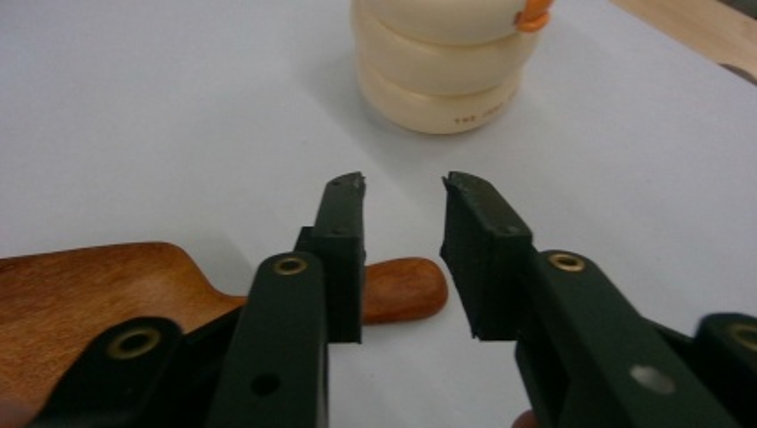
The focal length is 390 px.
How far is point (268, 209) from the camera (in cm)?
21.5
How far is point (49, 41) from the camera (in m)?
0.273
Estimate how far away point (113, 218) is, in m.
0.213
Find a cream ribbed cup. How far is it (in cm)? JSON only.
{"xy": [447, 61], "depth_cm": 18.3}
